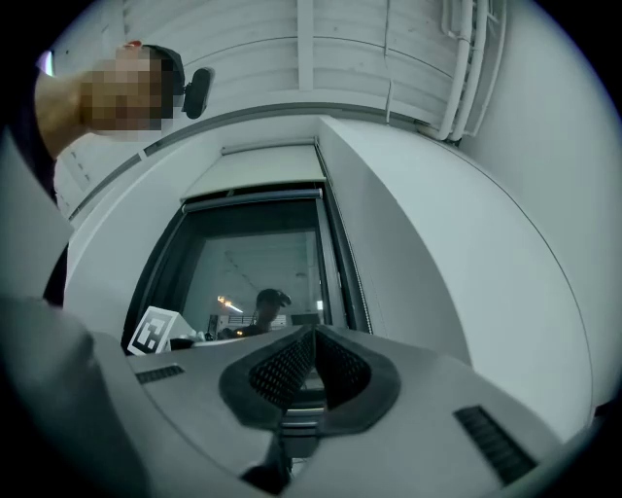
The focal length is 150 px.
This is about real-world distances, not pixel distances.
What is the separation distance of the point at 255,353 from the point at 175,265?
63.9 cm

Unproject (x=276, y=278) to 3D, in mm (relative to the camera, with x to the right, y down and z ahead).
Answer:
(-108, 94, 439)

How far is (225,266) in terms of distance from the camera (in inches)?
18.16

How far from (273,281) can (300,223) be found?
25.8 centimetres

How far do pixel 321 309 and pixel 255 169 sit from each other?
806 mm

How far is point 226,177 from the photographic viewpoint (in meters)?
0.718

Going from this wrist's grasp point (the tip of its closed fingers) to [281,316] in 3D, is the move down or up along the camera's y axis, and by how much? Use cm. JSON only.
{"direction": "down", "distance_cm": 13.0}

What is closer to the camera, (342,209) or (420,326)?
(420,326)

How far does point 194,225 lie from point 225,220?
6.58 inches

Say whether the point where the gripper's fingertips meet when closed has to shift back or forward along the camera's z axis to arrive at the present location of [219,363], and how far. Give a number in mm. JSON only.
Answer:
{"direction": "back", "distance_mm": 56}

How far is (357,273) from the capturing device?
0.379 m

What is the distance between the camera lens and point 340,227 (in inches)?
19.07

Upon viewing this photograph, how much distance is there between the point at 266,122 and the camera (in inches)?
35.49

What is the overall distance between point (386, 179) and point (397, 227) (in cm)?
10.6

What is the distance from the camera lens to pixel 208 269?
1.481 feet

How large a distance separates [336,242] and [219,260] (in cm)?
41.6

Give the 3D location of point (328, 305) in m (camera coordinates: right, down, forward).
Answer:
(0.046, 0.152, 0.369)

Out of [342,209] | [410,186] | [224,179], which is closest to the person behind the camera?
[410,186]

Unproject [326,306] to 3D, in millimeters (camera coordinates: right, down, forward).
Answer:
(39, 158, 379)

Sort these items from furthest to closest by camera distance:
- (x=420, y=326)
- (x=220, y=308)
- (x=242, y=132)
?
(x=242, y=132), (x=220, y=308), (x=420, y=326)

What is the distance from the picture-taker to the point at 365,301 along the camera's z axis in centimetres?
33.3

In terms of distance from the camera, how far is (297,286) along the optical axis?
1.394ft

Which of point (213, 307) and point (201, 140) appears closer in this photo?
point (213, 307)

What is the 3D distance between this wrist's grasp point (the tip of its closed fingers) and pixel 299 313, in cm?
29.5

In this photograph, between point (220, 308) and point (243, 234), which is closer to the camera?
point (220, 308)

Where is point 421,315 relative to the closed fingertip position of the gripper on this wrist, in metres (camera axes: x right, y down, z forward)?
(0.152, 0.036, 0.051)

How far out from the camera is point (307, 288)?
42.1 cm
